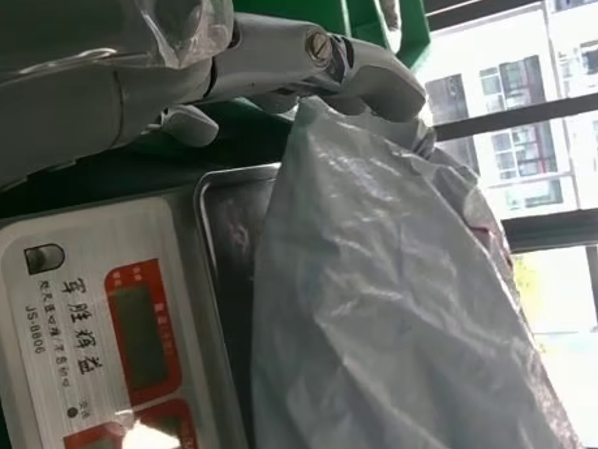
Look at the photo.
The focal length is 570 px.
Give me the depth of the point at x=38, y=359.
approx. 25.4cm
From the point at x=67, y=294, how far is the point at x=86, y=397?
approx. 4.9cm
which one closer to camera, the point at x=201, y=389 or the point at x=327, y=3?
the point at x=201, y=389
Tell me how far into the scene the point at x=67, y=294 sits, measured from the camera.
approx. 26.2cm
